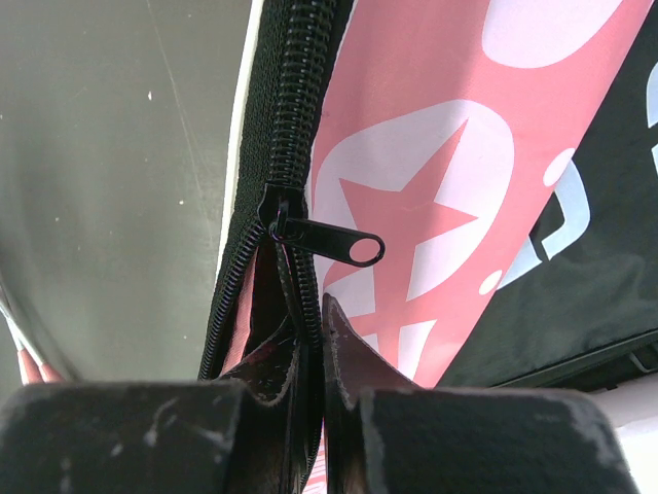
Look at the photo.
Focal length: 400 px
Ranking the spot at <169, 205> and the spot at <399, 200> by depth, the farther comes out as the spot at <169, 205>.
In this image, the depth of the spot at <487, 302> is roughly 255 mm.
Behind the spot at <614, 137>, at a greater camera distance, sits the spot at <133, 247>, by 134 mm.
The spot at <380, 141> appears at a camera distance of 182 mm.
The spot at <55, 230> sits 386 mm from the camera.
